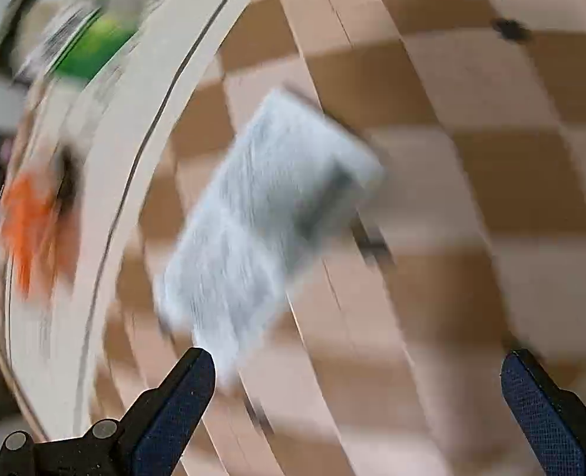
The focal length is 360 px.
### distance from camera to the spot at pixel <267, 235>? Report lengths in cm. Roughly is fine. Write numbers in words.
seventeen centimetres

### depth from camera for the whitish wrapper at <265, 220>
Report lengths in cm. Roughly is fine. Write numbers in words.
seventeen centimetres

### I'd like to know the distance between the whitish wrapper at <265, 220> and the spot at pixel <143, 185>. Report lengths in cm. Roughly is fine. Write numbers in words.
ten centimetres

